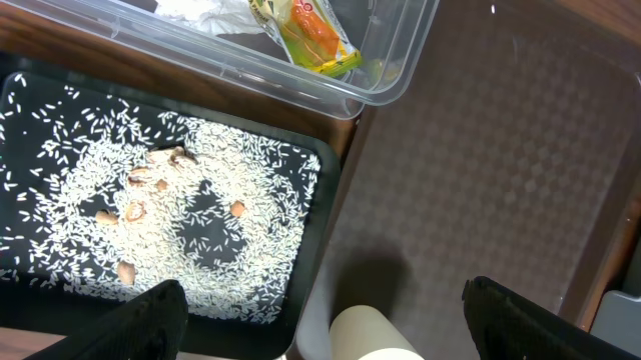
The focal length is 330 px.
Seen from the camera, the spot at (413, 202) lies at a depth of 31 centimeters.
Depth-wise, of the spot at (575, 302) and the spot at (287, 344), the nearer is the spot at (287, 344).
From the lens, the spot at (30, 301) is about 26 centimeters away.
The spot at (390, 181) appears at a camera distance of 30 centimeters.
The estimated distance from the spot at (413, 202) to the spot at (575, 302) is 23 centimeters.
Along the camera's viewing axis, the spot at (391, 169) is 30 centimeters out.
